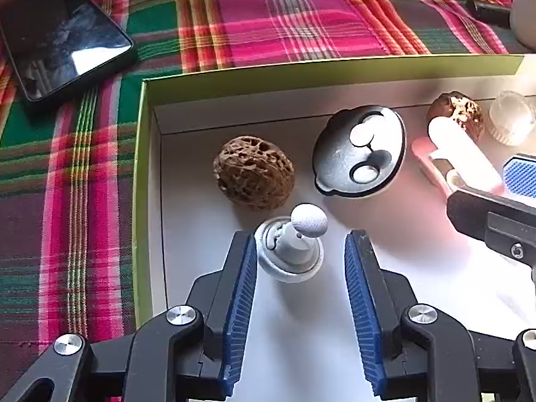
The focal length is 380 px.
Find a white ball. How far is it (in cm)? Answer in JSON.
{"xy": [309, 217], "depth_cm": 11.7}
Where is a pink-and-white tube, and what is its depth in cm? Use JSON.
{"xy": [459, 151], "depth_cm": 15.2}
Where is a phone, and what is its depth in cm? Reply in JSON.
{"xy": [65, 37], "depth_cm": 20.9}
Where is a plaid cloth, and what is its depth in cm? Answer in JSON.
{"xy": [300, 4], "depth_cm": 26.2}
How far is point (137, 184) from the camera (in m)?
0.119
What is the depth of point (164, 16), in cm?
24.1
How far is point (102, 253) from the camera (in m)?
0.136
